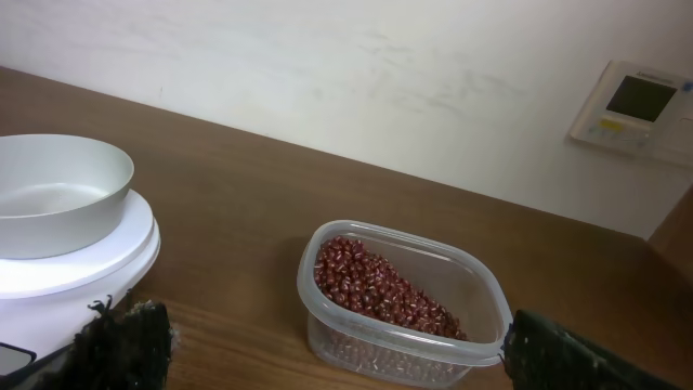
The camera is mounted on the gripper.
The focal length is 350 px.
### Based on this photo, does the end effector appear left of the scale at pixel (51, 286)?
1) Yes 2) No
2

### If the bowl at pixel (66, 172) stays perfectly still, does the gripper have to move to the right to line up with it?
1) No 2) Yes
1

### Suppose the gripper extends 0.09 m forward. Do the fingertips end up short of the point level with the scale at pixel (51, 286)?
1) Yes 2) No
1

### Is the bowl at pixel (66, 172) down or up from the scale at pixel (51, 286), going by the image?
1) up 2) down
1

